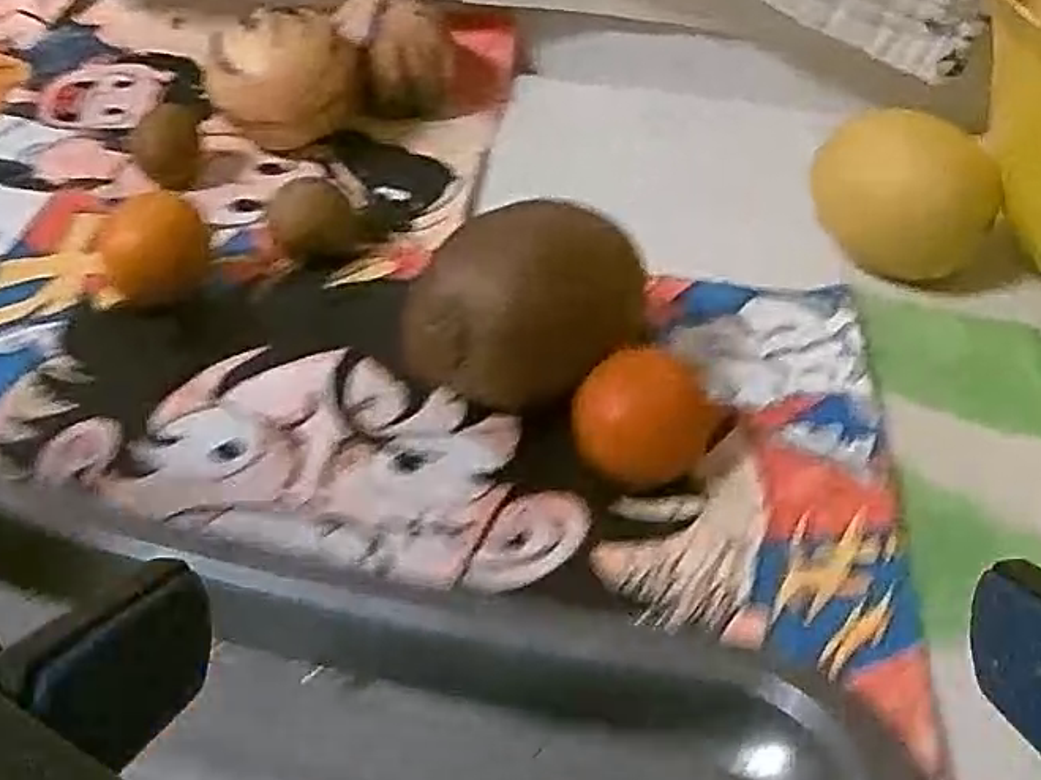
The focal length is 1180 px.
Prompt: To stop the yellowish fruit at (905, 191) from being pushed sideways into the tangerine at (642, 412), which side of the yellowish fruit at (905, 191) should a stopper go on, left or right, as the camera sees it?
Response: Left

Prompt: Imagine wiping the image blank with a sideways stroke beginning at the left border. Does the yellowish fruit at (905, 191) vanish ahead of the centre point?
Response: No

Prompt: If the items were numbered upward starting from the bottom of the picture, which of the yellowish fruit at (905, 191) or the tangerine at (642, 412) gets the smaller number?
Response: The tangerine

